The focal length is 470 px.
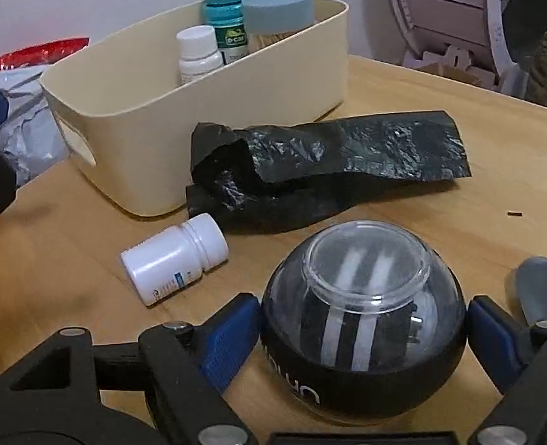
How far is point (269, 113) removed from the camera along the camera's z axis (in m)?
0.28

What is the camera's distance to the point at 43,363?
0.08 m

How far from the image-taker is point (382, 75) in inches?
14.39

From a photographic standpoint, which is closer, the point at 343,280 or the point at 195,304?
the point at 343,280

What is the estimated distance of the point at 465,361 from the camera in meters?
0.17

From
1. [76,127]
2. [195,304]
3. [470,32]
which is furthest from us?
[470,32]

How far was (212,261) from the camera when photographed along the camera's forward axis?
0.22 m

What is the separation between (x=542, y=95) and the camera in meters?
0.90

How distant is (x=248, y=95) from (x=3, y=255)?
0.604 ft

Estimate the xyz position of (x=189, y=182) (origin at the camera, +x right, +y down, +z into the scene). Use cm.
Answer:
(-4.7, -2.1, 26.1)

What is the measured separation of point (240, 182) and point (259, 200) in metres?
0.01

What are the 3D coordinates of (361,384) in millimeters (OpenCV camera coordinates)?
(21, 41, 115)

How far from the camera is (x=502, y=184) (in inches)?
9.70

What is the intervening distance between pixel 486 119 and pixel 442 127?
7.6 centimetres

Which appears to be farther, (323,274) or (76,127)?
(76,127)

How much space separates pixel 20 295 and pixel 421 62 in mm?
1162

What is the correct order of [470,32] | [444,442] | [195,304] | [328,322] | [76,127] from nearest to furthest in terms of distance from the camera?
[444,442]
[328,322]
[195,304]
[76,127]
[470,32]

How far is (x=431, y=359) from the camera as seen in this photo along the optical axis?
0.385 ft

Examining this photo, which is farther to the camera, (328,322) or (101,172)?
(101,172)

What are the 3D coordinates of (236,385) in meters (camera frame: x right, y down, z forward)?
(-0.016, 0.065, 0.184)

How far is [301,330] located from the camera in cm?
12.3

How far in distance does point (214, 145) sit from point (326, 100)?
131mm

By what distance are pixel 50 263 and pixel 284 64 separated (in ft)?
0.59
